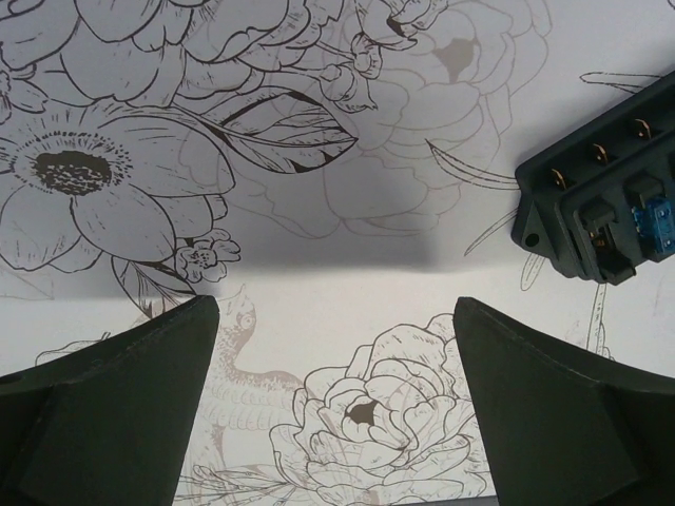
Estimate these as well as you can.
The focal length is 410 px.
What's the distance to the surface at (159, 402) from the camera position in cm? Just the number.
10.5
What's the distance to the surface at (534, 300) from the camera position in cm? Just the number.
17.8
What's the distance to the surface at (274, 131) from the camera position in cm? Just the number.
13.6
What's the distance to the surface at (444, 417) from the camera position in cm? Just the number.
20.3
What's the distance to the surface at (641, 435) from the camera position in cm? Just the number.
5.7
